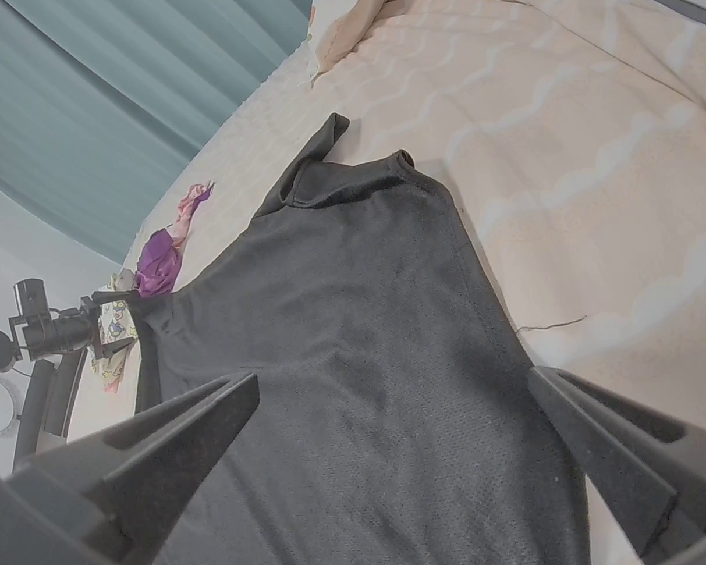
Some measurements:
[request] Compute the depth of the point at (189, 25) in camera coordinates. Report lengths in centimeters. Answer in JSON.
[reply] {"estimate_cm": 104}
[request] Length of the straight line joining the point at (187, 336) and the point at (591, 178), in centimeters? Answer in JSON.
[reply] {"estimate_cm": 44}
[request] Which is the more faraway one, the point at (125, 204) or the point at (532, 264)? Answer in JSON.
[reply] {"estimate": "point at (125, 204)"}
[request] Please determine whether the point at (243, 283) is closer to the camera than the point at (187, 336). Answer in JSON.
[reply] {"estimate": true}
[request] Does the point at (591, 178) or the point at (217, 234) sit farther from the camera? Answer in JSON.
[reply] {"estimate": "point at (217, 234)"}
